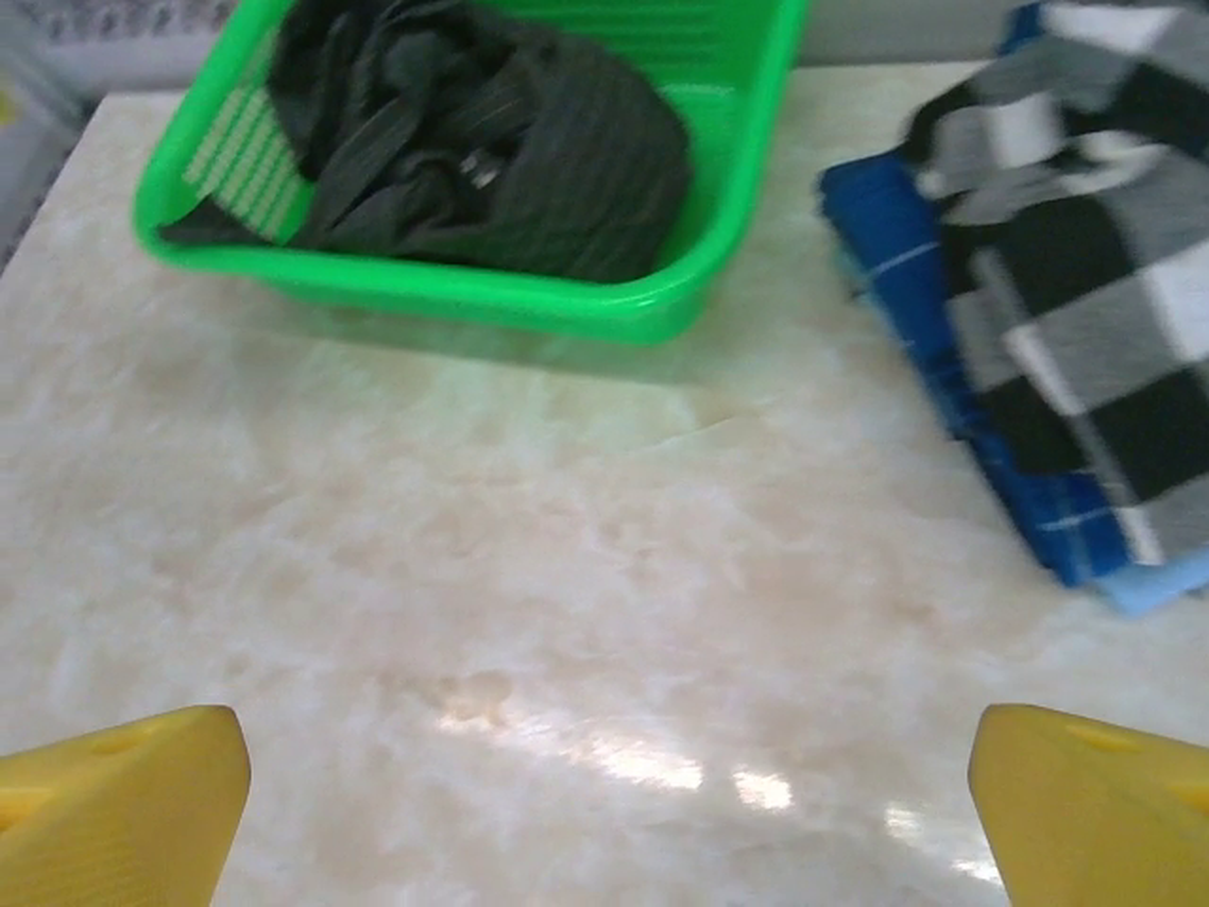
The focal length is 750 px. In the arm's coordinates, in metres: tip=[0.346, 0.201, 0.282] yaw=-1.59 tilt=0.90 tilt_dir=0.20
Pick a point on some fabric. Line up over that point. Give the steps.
Fabric: at (463, 133)
Where the gripper would land: (763, 778)
Error right in the image ≈ -0.131 m
Error up in the image ≈ 0.338 m
Image right, in the arm's axes = (cos(yaw), sin(yaw)) = (cos(-1.59), sin(-1.59)) = (-0.019, -1.000)
Image up, in the arm's axes = (-sin(yaw), cos(yaw)) = (1.000, -0.019)
Move = error right × image right + error up × image up = -0.131 × (-0.019, -1.000) + 0.338 × (1.000, -0.019) = (0.340, 0.125) m
Goal = tip + move = (0.346, 0.201) + (0.340, 0.125) = (0.686, 0.326) m
Length of the move = √(0.340² + 0.125²) = 0.362 m
Lined up to begin with (within 0.02 m)? 0.362 ≥ 0.02, so no
